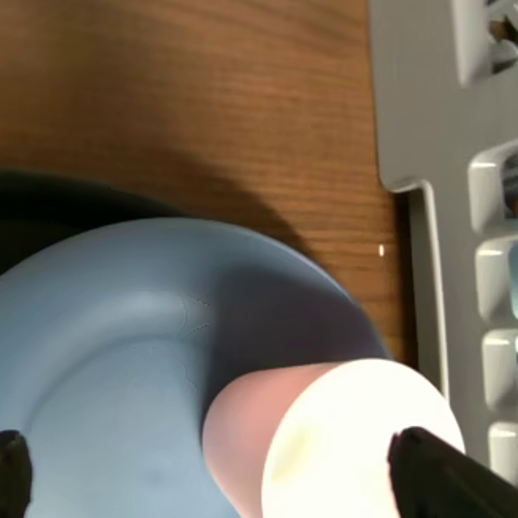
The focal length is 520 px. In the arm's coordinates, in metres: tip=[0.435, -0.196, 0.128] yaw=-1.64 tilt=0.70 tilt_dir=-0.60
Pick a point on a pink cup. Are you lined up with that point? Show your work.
Pink cup: at (306, 422)
Spot straight below the gripper: (87, 391)
Gap right in the image ~ 0.049 m
Gap up in the image ~ -0.003 m
Image right, in the arm's axes = (cos(yaw), sin(yaw)) = (cos(-1.64), sin(-1.64)) = (-0.069, -0.998)
Image up, in the arm's axes = (-sin(yaw), cos(yaw)) = (0.998, -0.069)
Move = gap right * image right + gap up * image up = 0.049 * (-0.069, -0.998) + (-0.003) * (0.998, -0.069) = (-0.006, -0.049) m
Target = tip + move = (0.435, -0.196) + (-0.006, -0.049) = (0.429, -0.245) m
Length of the move = sqrt((-0.006)**2 + (-0.049)**2) = 0.049 m
Lined up (within 0.02 m)? 0.049 >= 0.02, so no
